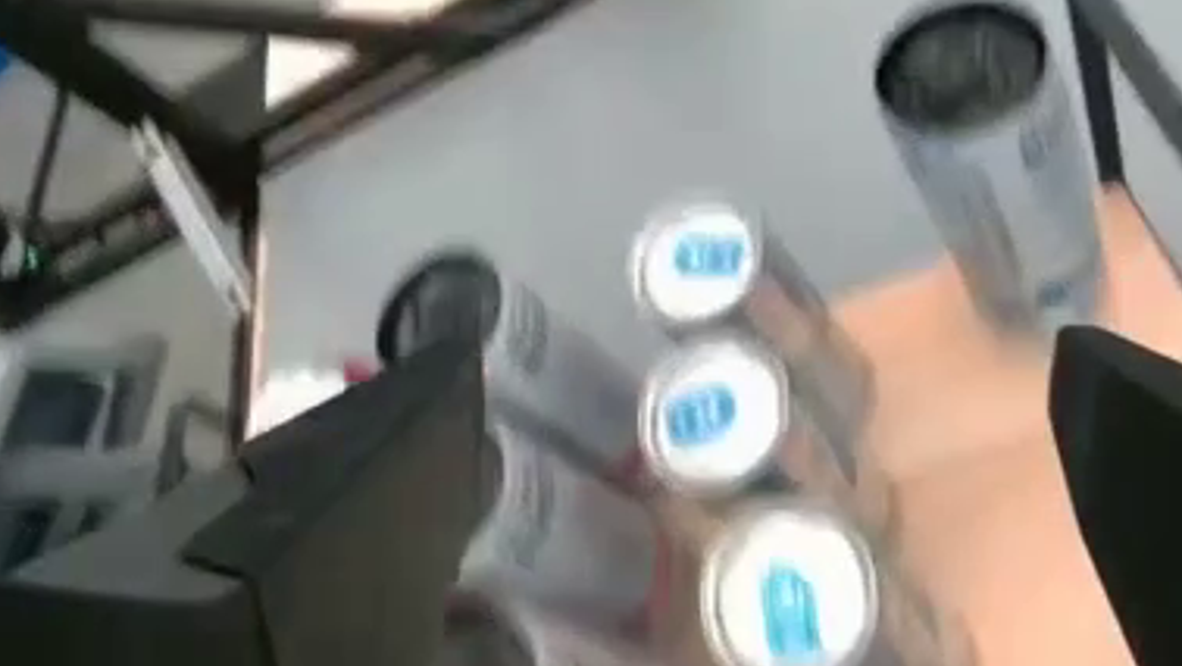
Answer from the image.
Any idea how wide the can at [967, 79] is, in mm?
That'd be about 54 mm.
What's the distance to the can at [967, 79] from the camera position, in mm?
Estimated at 316 mm.
